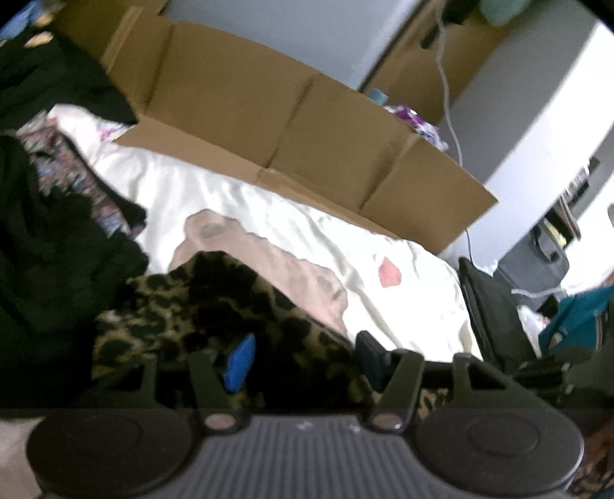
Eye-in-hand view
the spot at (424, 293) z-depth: 47.7 centimeters
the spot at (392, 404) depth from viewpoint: 6.5 centimeters
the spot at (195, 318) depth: 18.5 centimeters
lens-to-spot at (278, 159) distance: 53.3 centimeters
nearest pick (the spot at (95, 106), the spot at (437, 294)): the spot at (95, 106)
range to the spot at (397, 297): 43.1 centimeters
